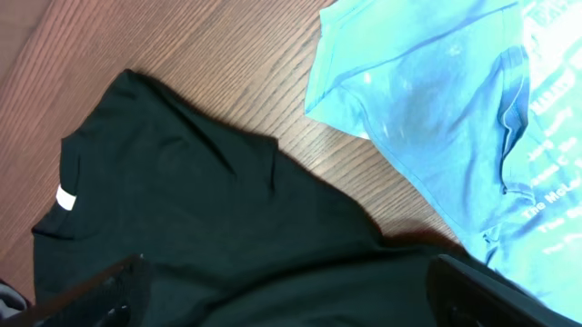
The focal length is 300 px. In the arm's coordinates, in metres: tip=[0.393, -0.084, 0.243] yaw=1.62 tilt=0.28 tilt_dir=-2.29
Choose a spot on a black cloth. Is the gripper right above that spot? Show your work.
Black cloth: at (257, 241)
Going straight down, the gripper lands at: (334, 142)
Offset right in the picture ≈ -0.093 m
Offset up in the picture ≈ -0.135 m
Picture right, in the arm's axes = (cos(yaw), sin(yaw)) = (cos(1.62), sin(1.62)) = (-0.049, 0.999)
Picture up, in the arm's axes = (-sin(yaw), cos(yaw)) = (-0.999, -0.049)
Move = offset right × picture right + offset up × picture up = -0.093 × (-0.049, 0.999) + (-0.135) × (-0.999, -0.049) = (0.139, -0.086) m
Goal = tip + move = (0.393, -0.084) + (0.139, -0.086) = (0.532, -0.170) m
Length of the move = √(0.139² + (-0.086)²) = 0.163 m
Lined up (within 0.02 m)? 0.163 ≥ 0.02, so no
